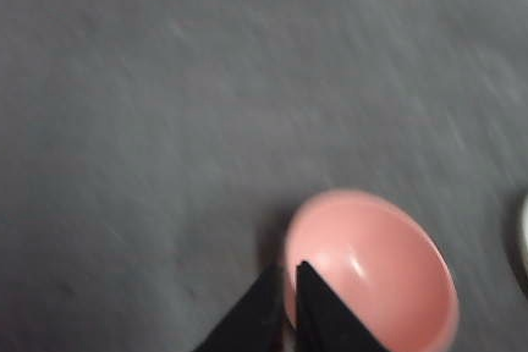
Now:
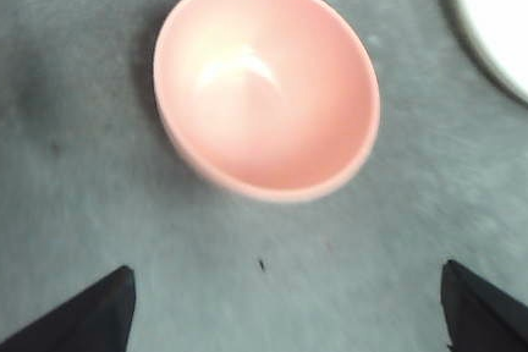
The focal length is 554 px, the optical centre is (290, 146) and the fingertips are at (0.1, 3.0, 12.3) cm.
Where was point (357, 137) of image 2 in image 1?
[436, 333]
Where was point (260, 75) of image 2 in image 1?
[358, 275]
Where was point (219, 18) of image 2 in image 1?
[333, 222]
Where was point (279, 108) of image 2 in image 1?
[370, 304]
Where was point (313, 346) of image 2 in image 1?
out of view
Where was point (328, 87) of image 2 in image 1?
[413, 294]
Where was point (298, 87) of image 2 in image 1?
[389, 290]
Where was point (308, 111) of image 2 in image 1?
[395, 311]
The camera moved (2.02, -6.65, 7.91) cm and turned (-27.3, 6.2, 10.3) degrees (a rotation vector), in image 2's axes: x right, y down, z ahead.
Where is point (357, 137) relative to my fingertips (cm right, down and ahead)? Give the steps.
In image 1: (436, 333)
Lens distortion: small
Without the rotation = (436, 333) rotated by (27.3, -6.2, -10.3) degrees = (375, 40)
Shift in y = 40 − 137 = -97 px
Pixels from centre = 40 − 146 = -106 px
Depth = (focal length × move down − pixels from centre × move ahead) ÷ shift = (554 × (-6.65) − (-106) × 7.91) ÷ (-97) = (-3684.1 − (-838.46)) ÷ (-97) = -2845.64 ÷ (-97) = 29.3 cm
Right of the camera = (x − centre x) × depth ÷ focal length = (357 − 290) × 29.3 ÷ 554 = 3.5 cm
Down from the camera = (y − centre y) × depth ÷ focal length = (137 − 146) × 29.3 ÷ 554 = -0.5 cm
From the fingertips = (right, down, depth) − fingertips = (3.5, -0.5, 29.3) − (0.1, 3.0, 12.3) = (3.4, -3.5, 17.0) cm
Between the fingers? no
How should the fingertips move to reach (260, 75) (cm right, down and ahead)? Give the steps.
In image 1: (358, 275)
Lens distortion: small
Without the rotation = (358, 275) rotated by (27.3, -6.2, -10.3) degrees = (295, -2)
Shift in y = -2 − 75 = -77 px
Pixels from centre = -2 − 146 = -148 px
Depth = (focal length × move down − pixels from centre × move ahead) ÷ shift = (554 × (-6.65) − (-148) × 7.91) ÷ (-77) = (-3684.1 − (-1170.68)) ÷ (-77) = -2513.42 ÷ (-77) = 32.6 cm
Right of the camera = (x − centre x) × depth ÷ focal length = (260 − 290) × 32.6 ÷ 554 = -1.8 cm
Down from the camera = (y − centre y) × depth ÷ focal length = (75 − 146) × 32.6 ÷ 554 = -4.2 cm
From the fingertips = (right, down, depth) − fingertips = (-1.8, -4.2, 32.6) − (0.1, 3.0, 12.3) = (-1.9, -7.2, 20.3) cm
Between the fingers? no
